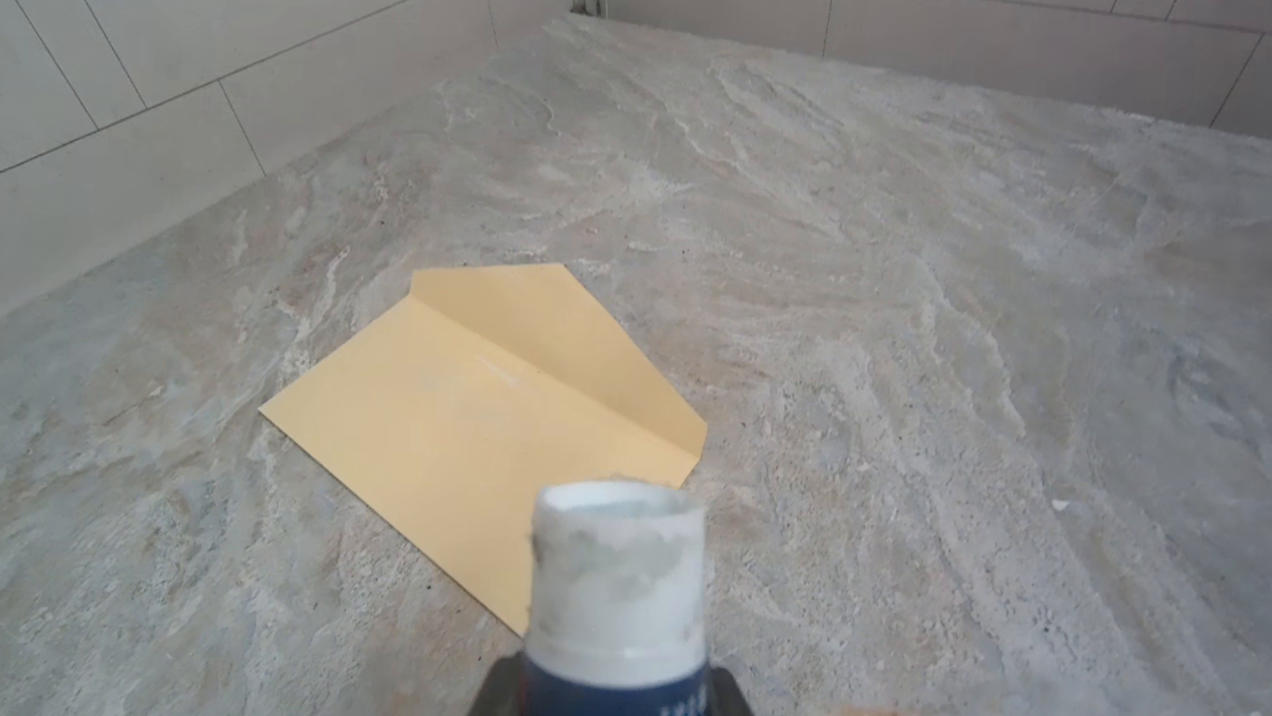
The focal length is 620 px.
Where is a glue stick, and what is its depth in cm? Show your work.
Location: (613, 647)
Opposite edges: (525, 666), (706, 671)
Size in pixels = √((706 − 525)² + (671 − 666)²) = 181 px
True size ≈ 2.3 cm
Depth = focal length × true size ÷ size in pixels = 620 × 2.3 ÷ 181 = 7.9 cm
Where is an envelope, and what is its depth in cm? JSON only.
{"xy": [495, 395], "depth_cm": 34.7}
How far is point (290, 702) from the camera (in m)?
0.247
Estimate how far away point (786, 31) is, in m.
0.694
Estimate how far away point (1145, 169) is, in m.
0.441
